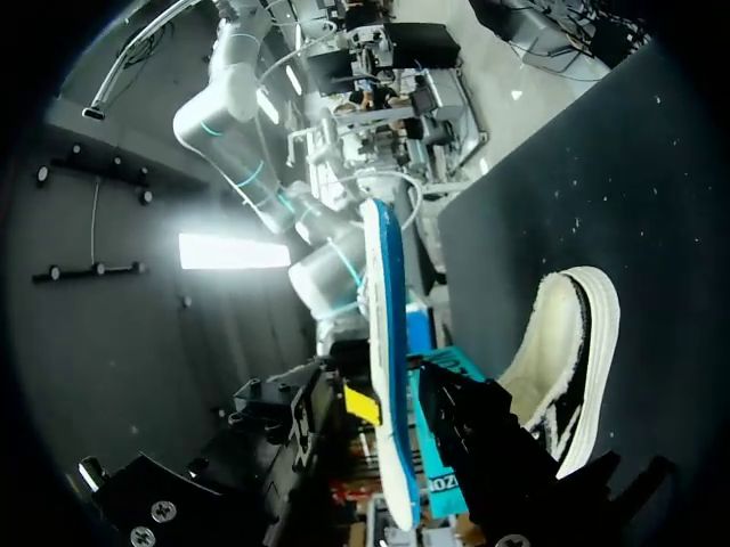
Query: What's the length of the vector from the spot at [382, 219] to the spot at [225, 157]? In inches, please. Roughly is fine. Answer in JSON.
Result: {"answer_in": 21}
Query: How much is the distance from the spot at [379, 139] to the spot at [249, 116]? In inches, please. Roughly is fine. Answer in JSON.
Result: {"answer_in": 151}
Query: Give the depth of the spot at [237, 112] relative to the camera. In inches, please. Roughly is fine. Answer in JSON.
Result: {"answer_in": 12}
